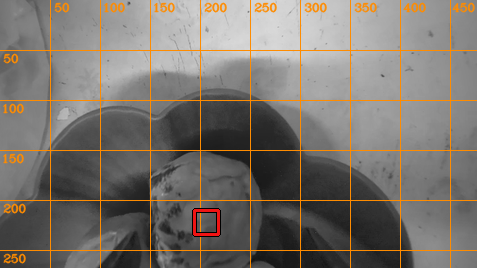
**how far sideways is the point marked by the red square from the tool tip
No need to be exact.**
Left: 4 mm.

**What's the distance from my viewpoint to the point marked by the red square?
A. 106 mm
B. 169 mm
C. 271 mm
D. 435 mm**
A. 106 mm

